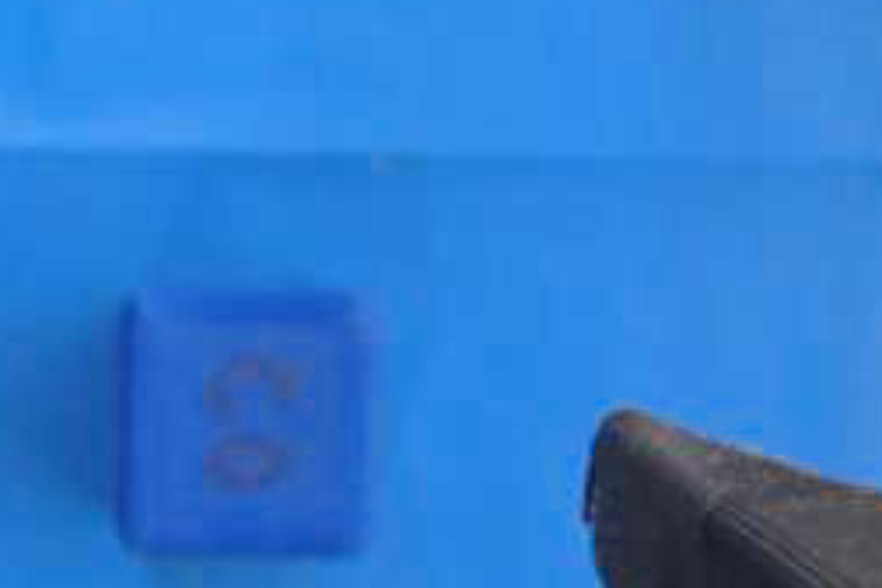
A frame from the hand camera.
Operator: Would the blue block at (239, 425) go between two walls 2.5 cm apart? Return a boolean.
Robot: false
